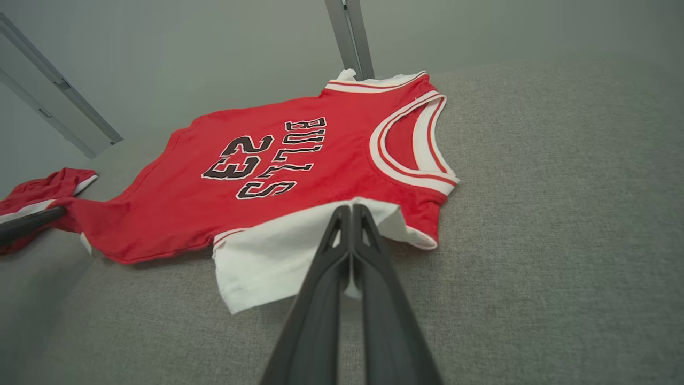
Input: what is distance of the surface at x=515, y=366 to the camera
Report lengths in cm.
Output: approximately 13.9 cm
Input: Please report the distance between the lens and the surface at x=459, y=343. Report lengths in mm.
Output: approximately 153 mm
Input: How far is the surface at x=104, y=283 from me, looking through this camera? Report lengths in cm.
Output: approximately 26.7 cm
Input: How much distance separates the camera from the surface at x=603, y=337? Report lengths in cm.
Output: approximately 13.5 cm
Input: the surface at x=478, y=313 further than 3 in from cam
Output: yes
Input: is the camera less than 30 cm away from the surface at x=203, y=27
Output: no
